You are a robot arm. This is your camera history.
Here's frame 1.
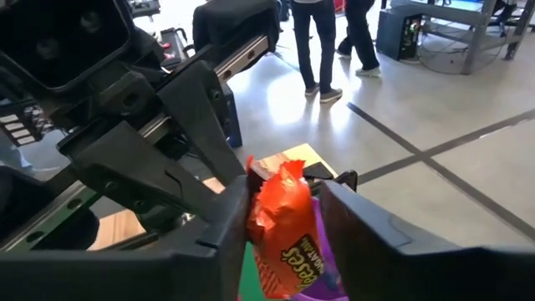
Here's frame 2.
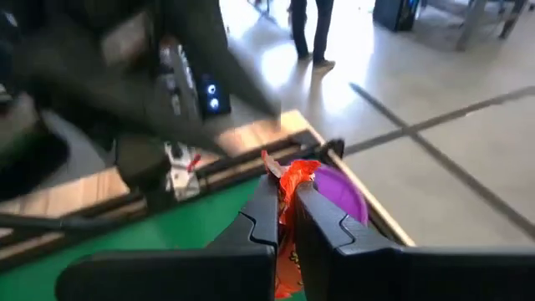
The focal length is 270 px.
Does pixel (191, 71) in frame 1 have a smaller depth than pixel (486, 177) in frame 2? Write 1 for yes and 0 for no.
1
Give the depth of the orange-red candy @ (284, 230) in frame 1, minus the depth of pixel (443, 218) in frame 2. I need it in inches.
-52.5 inches
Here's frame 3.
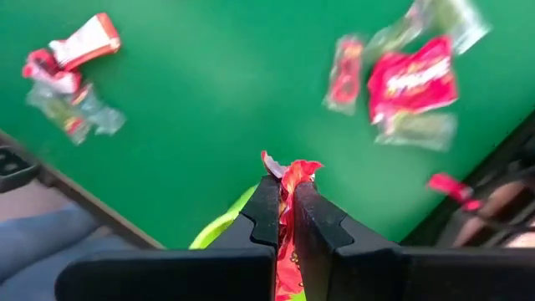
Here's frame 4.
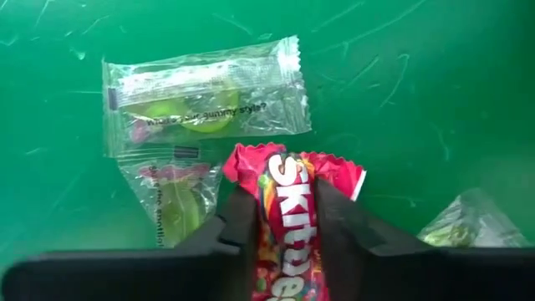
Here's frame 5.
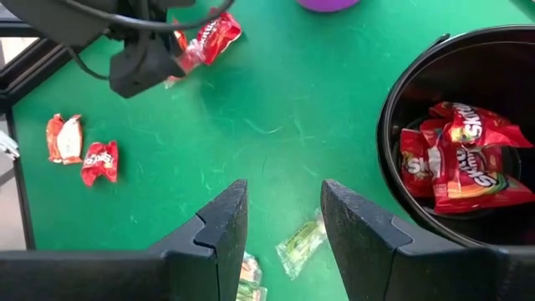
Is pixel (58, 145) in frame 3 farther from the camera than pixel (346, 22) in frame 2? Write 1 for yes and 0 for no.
0
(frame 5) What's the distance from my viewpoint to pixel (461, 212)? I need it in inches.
9.8 inches
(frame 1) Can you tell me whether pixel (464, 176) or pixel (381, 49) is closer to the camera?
pixel (464, 176)
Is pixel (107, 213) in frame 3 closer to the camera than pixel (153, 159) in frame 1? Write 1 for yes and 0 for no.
0
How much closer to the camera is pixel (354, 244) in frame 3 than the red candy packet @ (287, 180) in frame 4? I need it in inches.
1.1 inches
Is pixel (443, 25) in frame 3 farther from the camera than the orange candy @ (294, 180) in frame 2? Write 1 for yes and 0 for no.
1
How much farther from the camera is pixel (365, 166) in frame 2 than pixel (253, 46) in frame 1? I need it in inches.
61.9 inches
